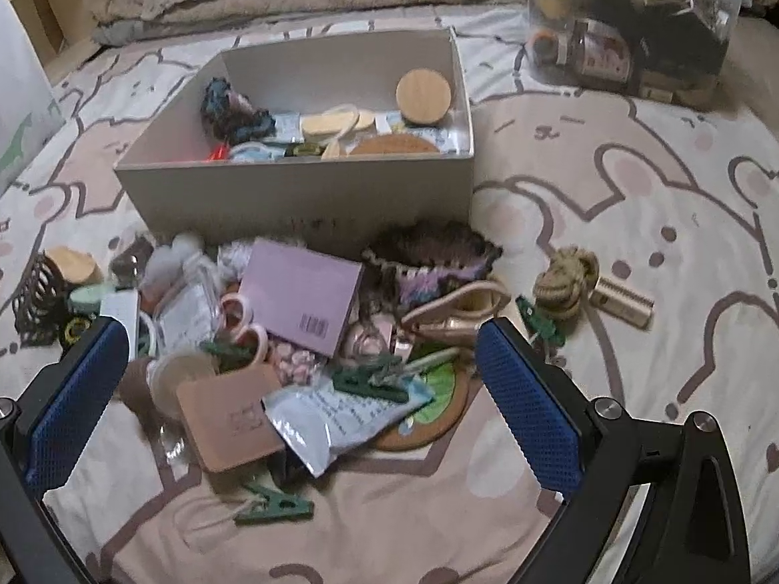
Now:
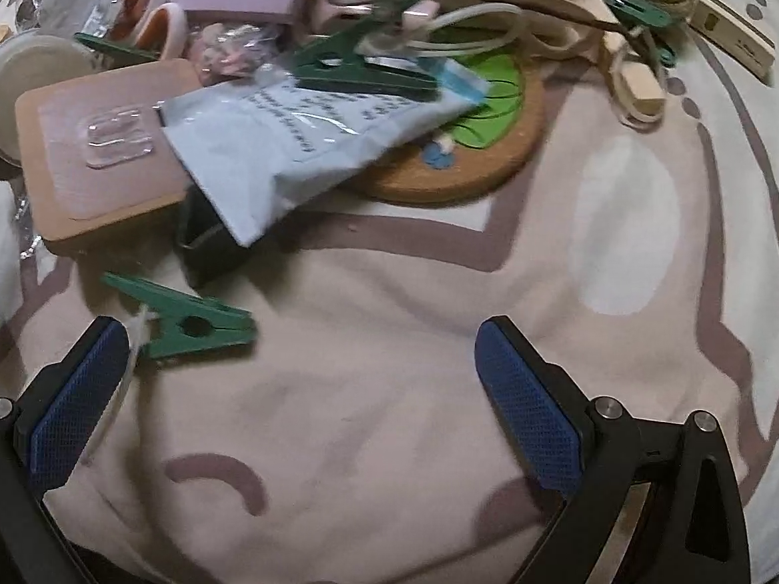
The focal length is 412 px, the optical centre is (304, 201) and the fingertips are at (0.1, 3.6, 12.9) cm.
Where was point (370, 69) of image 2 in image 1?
[374, 389]
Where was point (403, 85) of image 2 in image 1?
[390, 397]
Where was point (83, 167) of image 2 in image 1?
[224, 433]
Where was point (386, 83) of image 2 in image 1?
[381, 395]
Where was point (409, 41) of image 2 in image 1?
[395, 368]
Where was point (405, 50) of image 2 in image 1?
[392, 373]
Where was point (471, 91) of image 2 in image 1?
[425, 394]
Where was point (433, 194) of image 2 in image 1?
[401, 446]
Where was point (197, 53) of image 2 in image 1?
[275, 358]
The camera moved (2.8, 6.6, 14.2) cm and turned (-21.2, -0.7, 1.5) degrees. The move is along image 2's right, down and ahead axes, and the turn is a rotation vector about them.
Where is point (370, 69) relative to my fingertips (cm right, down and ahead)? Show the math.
Match in image 1: (374, 389)
Lens distortion: too large to triangulate
Depth by eye: about 12.7 cm
Right of the camera: about 2.1 cm
Down from the camera: about -4.3 cm
Offset = (right, down, depth) - fingertips = (2.1, -4.3, 12.7) - (0.1, 3.6, 12.9) = (2.0, -7.9, -0.2) cm
Would closing now pinch that exact spot? no
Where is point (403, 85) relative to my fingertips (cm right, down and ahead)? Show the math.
Match in image 1: (390, 397)
Lens distortion: too large to triangulate
Depth by eye: about 12.5 cm
Right of the camera: about 3.2 cm
Down from the camera: about -3.7 cm
Offset = (right, down, depth) - fingertips = (3.2, -3.7, 12.5) - (0.1, 3.6, 12.9) = (3.1, -7.3, -0.4) cm
Would closing now pinch that exact spot? no
